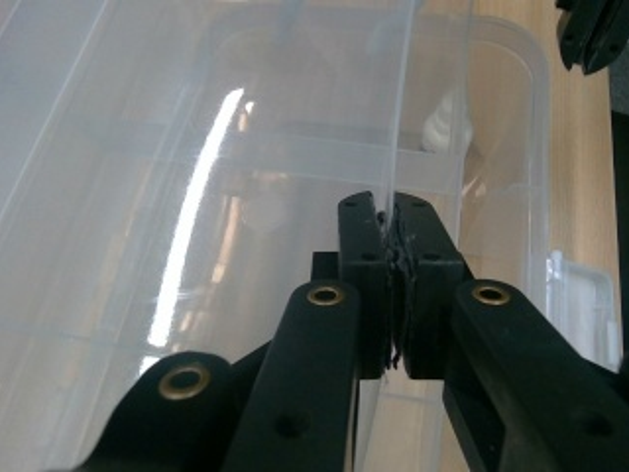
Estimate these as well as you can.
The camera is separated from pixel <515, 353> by 60 millimeters.
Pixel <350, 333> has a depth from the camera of 66 millimeters.
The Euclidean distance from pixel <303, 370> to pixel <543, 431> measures 31 millimeters.
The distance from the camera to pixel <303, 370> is 59 millimeters.
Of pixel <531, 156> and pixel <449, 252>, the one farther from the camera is pixel <531, 156>.
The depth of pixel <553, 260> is 175 millimeters.
